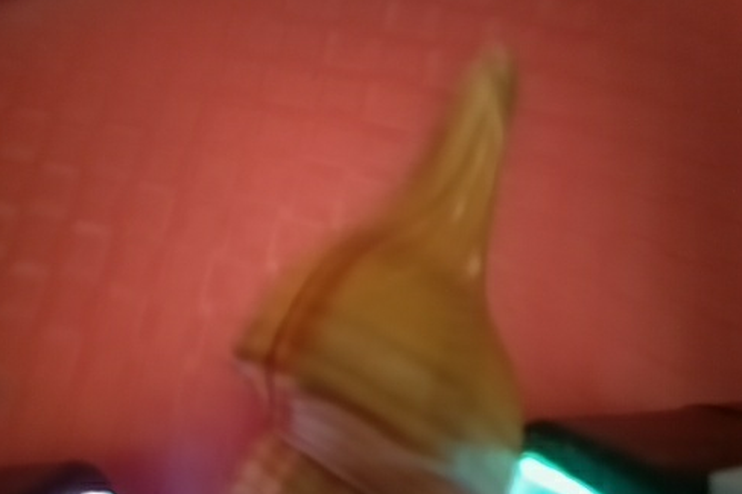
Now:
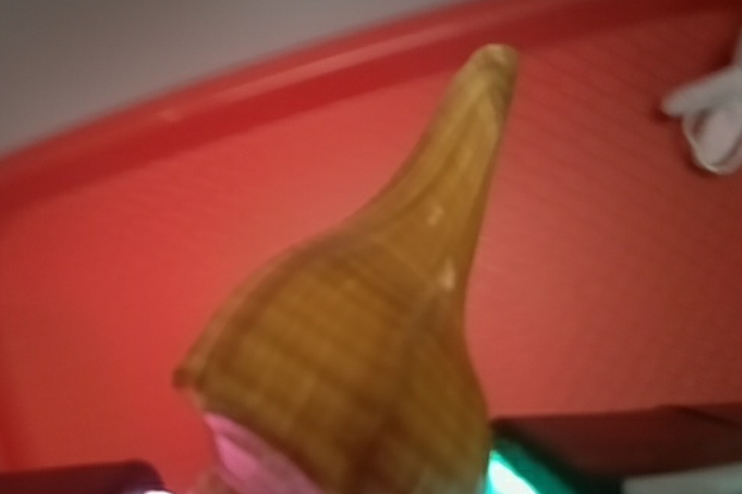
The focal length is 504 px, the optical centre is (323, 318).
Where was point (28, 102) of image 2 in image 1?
out of view
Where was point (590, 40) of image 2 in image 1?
out of view
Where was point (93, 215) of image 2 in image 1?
out of view
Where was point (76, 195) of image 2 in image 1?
out of view
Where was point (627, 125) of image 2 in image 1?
out of view
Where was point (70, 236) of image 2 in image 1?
out of view
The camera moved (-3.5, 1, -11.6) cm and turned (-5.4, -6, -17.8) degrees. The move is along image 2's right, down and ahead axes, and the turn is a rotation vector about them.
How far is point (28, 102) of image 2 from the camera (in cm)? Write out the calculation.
In image 1: out of view, so can't triangulate
Depth by eye: about 20.1 cm
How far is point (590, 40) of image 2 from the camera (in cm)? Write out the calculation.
In image 1: out of view, so can't triangulate
Depth by eye: about 18.5 cm
